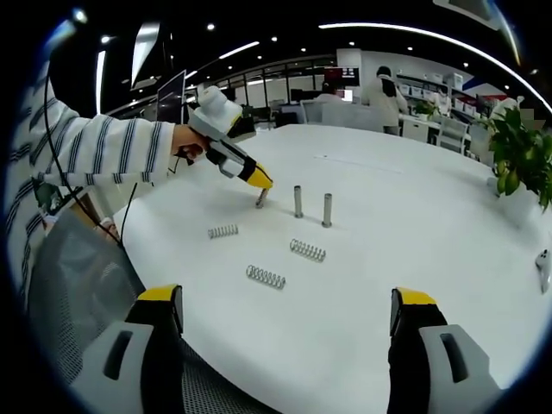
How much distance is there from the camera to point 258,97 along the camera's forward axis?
5081mm

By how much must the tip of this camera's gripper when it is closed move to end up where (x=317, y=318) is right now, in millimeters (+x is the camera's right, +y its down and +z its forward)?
(34, 57, 49)

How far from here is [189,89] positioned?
14.861 ft

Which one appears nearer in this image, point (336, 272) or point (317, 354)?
point (317, 354)

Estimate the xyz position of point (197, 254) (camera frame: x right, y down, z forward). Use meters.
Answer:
(-0.139, 0.072, 0.267)

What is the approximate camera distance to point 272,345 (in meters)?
0.15

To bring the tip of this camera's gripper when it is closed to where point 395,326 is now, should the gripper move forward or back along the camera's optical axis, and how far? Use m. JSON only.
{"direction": "back", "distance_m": 0.073}

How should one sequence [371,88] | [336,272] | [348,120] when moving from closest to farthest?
[336,272] < [348,120] < [371,88]

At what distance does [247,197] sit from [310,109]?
2117 millimetres

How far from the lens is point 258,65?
4.49 metres

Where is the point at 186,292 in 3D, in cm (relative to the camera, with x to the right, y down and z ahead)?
(-13.3, 11.3, 20.8)

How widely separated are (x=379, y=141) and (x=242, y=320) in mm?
880

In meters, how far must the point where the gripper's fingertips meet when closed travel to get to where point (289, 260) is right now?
0.12

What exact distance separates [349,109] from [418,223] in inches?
46.18

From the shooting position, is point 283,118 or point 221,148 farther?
point 283,118

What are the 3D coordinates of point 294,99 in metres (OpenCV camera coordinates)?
(0.304, -3.102, 4.427)

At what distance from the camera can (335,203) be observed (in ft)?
1.17

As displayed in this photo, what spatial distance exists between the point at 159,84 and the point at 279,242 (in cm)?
669.3

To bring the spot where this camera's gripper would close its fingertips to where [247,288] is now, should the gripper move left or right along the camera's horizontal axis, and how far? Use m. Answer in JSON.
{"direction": "left", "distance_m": 0.049}

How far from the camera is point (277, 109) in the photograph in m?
4.55

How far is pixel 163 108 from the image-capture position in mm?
602

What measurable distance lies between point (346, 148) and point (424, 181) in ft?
1.09

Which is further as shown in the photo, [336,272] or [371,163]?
[371,163]

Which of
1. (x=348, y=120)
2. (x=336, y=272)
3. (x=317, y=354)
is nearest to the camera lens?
(x=317, y=354)

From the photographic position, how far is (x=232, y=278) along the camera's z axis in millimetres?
229

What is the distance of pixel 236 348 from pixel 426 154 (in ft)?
3.03

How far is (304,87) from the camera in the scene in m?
4.59
